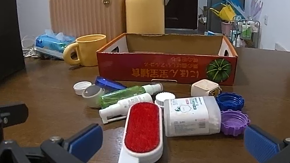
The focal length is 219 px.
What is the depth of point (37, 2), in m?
2.874
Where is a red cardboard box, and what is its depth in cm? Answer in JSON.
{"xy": [168, 68], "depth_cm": 48.8}
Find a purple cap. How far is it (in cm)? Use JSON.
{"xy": [234, 122], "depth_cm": 32.3}
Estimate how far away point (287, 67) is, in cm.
61.8
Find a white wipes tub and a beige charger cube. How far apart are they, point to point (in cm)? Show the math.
White wipes tub: pixel (192, 116), depth ≈ 30.6 cm
Beige charger cube: pixel (205, 88), depth ≈ 41.0 cm
Gap across the image ≈ 4.8 cm
Depth gap = 41.0 − 30.6 = 10.4 cm
Straight-line distance = √(gap across the image² + depth gap²) = √(4.8² + 10.4²) = 11.5 cm
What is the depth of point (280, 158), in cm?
7.1
